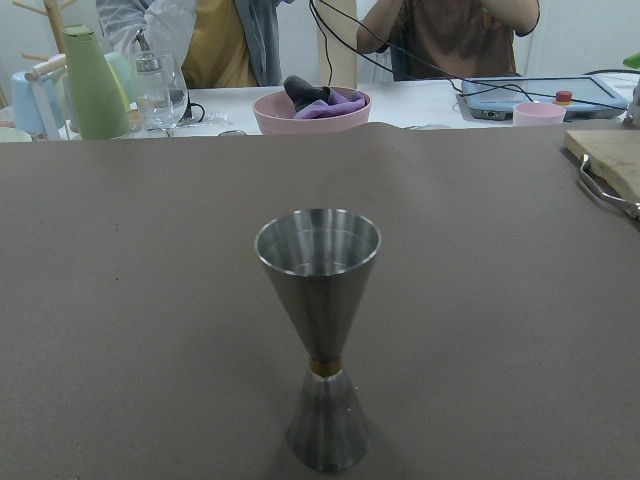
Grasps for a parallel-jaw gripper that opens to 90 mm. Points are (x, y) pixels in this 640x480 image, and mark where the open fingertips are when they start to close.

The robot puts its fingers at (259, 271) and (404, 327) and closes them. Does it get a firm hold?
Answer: Yes

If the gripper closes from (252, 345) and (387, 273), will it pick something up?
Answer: Yes

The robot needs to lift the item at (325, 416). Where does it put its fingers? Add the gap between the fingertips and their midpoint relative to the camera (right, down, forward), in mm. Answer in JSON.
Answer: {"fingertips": [[235, 306], [408, 296]], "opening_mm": 71, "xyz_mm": [1, 24, 190]}

